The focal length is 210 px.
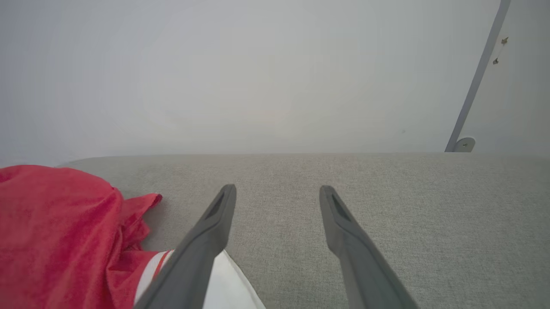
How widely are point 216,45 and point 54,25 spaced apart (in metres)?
0.398

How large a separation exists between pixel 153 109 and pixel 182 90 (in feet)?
0.375

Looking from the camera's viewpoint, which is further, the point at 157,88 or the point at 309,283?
the point at 157,88

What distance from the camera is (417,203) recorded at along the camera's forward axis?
0.824 ft

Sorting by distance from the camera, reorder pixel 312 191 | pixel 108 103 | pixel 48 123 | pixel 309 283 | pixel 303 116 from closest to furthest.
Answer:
1. pixel 309 283
2. pixel 312 191
3. pixel 303 116
4. pixel 108 103
5. pixel 48 123

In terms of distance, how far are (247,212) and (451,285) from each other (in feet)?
0.703

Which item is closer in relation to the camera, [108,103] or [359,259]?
[359,259]

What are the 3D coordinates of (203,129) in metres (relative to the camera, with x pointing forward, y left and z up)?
(0.560, 0.188, 0.062)

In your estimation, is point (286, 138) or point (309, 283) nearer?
point (309, 283)

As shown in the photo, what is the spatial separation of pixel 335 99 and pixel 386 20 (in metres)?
0.162

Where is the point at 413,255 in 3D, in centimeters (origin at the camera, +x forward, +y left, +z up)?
(20.2, -13.5, -9.9)

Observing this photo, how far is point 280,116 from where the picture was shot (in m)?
0.502

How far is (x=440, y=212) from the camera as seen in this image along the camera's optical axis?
23.8cm

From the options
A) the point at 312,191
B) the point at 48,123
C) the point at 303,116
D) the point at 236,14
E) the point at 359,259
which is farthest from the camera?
the point at 48,123

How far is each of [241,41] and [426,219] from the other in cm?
42.2

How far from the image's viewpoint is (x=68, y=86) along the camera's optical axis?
556mm

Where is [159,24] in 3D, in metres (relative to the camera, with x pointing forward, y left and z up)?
(0.426, 0.234, 0.264)

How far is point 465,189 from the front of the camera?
0.261 meters

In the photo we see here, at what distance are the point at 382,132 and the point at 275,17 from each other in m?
0.330

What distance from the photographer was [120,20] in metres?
0.435

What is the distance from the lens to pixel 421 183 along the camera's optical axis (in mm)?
279

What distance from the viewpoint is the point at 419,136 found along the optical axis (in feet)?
1.550

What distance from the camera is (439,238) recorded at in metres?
0.211
